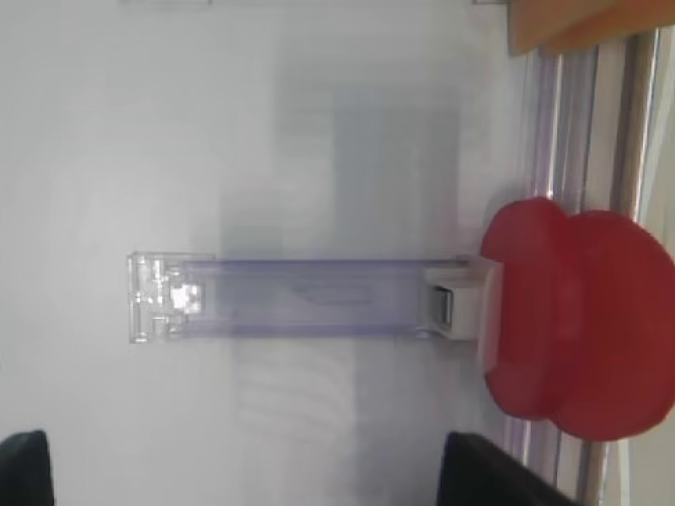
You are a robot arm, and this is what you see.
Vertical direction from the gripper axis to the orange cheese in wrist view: Up
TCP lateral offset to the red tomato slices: Right by 105 mm
